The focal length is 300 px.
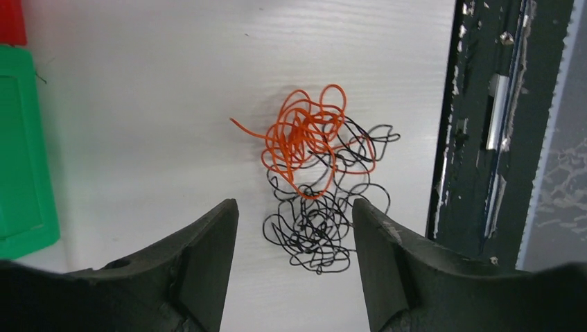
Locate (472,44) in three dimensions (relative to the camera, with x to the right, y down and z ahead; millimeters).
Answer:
(157, -106, 257)

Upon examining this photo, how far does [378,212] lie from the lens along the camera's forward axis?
0.392 feet

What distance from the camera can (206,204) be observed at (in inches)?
9.57

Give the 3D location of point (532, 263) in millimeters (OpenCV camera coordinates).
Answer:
(284, 116, 347)

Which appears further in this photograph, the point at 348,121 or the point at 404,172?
the point at 404,172

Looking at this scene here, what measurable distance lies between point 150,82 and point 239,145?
7.6 cm

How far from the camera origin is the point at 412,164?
0.910ft

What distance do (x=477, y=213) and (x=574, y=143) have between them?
0.13 meters

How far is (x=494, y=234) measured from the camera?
0.32 meters

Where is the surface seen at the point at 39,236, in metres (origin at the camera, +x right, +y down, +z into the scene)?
(-0.155, 0.043, 0.183)

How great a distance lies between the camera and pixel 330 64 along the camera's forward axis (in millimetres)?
235

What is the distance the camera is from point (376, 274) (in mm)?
101

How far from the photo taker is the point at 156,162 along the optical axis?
0.741ft

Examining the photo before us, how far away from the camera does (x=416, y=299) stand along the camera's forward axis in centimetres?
6.7

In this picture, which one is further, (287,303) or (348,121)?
(287,303)

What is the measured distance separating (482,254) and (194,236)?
13.22 inches

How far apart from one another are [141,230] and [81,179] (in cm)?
5.6

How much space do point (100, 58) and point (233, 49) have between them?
88 mm

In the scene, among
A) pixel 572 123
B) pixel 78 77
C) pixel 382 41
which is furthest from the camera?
pixel 572 123

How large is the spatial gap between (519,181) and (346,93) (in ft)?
0.71

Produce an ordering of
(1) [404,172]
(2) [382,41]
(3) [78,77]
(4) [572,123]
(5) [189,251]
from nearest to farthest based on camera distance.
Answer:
(5) [189,251] < (3) [78,77] < (2) [382,41] < (1) [404,172] < (4) [572,123]

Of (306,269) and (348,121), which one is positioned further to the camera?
(306,269)

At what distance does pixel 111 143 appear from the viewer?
0.706ft
